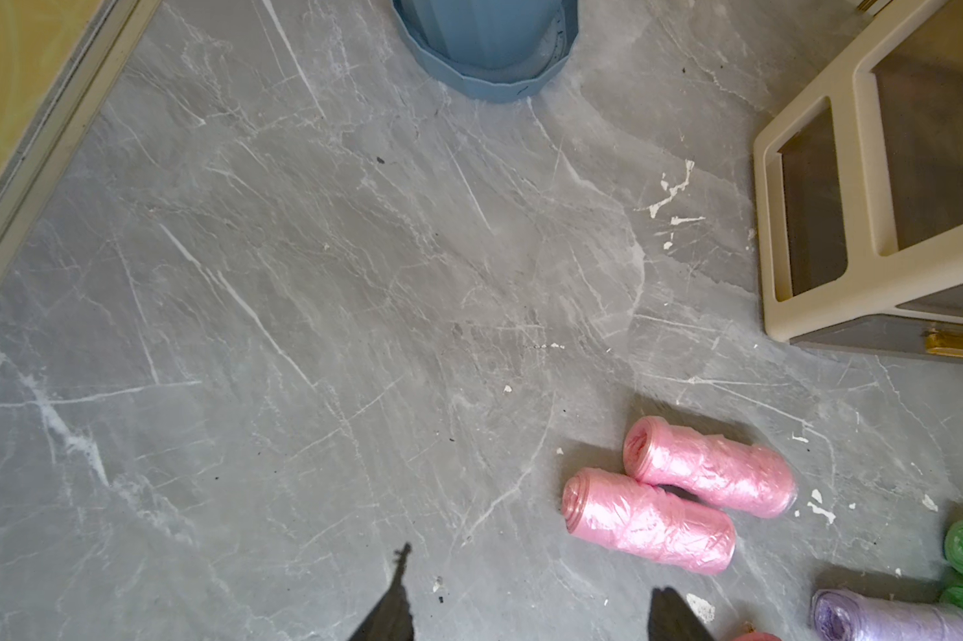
1. Which vertical edge of the picture, left or right, is furthest from the lilac roll at (873, 630)? Return JSON.
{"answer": "left"}
2. Would shoving the lilac roll at (873, 630) leftward bring it closer to the middle of the picture? Return JSON.
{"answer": "yes"}
3. With image rows numbered from the top starting at zero, is the row number of the lilac roll at (873, 630) smaller than that of the pink roll at (622, 514)? Return JSON.
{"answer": "no"}
